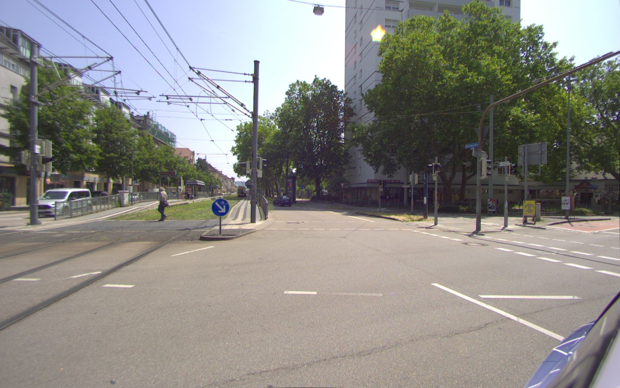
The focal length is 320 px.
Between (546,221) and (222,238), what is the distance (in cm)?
1803

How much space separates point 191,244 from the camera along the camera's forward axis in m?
9.17

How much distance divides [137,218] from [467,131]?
28.2m

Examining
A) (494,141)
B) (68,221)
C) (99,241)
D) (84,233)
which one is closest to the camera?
(99,241)

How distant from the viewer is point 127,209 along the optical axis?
22587mm

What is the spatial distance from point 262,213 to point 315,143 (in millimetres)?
35149

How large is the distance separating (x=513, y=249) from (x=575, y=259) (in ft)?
4.79

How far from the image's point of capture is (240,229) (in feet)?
40.1

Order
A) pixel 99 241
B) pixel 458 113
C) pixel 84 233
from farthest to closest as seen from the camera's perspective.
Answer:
1. pixel 458 113
2. pixel 84 233
3. pixel 99 241

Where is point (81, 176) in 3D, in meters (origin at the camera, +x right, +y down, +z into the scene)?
(-32.85, -1.94, 46.87)

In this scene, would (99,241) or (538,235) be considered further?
(538,235)

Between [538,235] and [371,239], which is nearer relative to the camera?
[371,239]

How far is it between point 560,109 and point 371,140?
55.6 ft

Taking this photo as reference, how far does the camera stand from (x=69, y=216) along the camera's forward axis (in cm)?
1784

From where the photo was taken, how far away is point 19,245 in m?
8.82

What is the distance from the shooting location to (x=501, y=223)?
17591mm

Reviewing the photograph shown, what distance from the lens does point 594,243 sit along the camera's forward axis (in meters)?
10.6

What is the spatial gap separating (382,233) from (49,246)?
10.6 metres

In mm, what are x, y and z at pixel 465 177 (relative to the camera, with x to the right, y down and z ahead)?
(22699, -1833, 45704)

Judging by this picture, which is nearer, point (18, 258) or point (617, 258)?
point (18, 258)

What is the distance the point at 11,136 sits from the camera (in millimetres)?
33333

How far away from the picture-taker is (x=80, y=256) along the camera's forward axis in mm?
7443

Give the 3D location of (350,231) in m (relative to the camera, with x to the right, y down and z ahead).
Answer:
(1.82, 1.59, 13.01)
